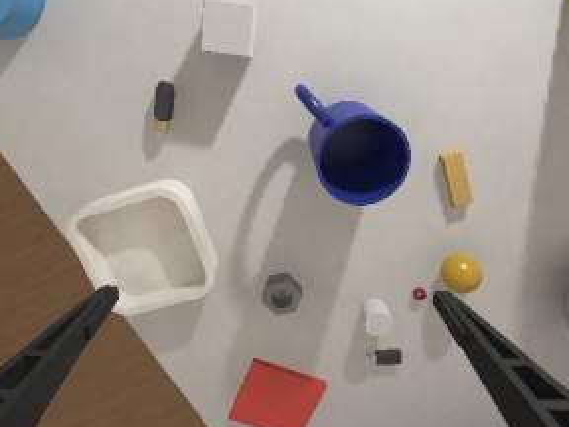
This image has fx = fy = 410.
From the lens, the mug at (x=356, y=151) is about 39 cm away.
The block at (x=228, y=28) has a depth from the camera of 32 cm.
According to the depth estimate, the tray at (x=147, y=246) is 43 cm from the camera.
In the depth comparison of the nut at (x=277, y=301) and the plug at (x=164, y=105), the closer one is the plug.
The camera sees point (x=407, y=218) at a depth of 42 cm.
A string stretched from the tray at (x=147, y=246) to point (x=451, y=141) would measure 33 cm.
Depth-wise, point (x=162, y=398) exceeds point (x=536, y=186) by 112 cm.
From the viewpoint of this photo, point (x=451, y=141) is 40 cm away.
